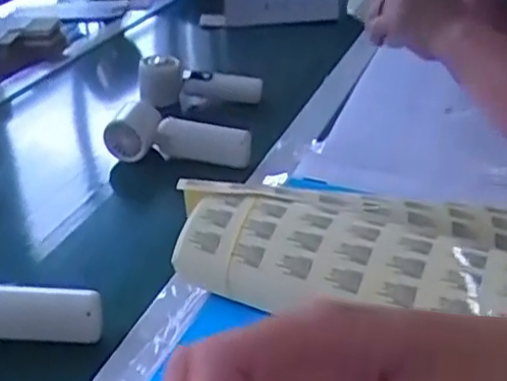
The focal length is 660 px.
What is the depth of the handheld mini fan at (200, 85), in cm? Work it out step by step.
Opposite edges: (138, 81), (262, 81)
Physical size ≈ 16.1 cm
Size in pixels = 262 - 138 = 124 px
Distance = focal length * physical size / size in pixels = 660 * 16.1 / 124 = 85.7 cm
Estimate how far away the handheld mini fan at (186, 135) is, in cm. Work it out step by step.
Opposite edges: (104, 129), (251, 138)
Physical size ≈ 15.9 cm
Size in pixels = sqrt((251 - 104)^2 + (138 - 129)^2) = 147 px
Distance = focal length * physical size / size in pixels = 660 * 15.9 / 147 = 71.4 cm
